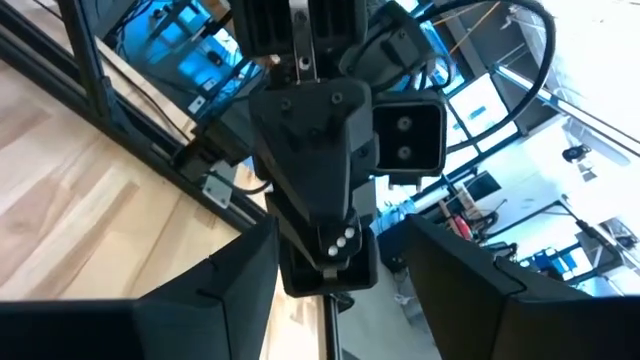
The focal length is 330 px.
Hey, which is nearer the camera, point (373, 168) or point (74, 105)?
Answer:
point (373, 168)
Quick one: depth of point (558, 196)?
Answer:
about 3.829 metres
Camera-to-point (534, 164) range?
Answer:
about 3.978 metres
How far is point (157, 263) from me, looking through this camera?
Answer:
about 0.407 metres
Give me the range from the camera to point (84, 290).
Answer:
about 0.324 metres
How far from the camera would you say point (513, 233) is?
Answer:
about 3.855 metres
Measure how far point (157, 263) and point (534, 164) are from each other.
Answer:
about 4.587 metres
